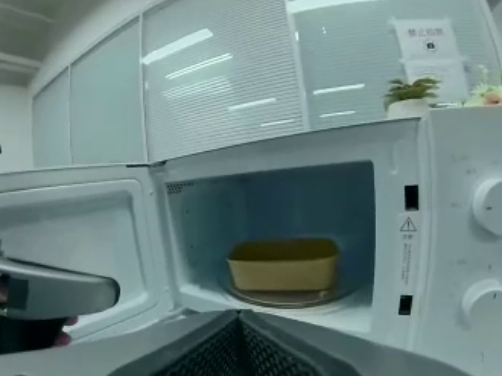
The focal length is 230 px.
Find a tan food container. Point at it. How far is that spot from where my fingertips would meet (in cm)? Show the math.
Where the fingertips would meet: at (224, 307), depth: about 10.7 cm
Tan food container: at (283, 265), depth: about 30.2 cm
Ahead = object depth - fingertip depth = 30.2 - 10.7 = 19.5 cm
Right of the fingertips: about 6.8 cm
Down from the fingertips: about 3.7 cm
Total distance = sqrt(ahead^2 + right^2 + down^2) = sqrt(19.5^2 + 6.8^2 + 3.7^2) = 21.0 cm
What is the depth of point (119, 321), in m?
0.282
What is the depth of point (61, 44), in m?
1.943
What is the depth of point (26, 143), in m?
2.311
